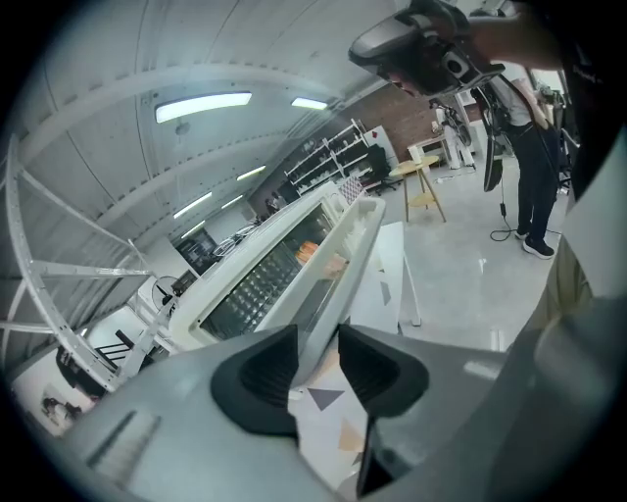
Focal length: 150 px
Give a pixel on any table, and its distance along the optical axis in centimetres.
(391, 285), 34.2 cm

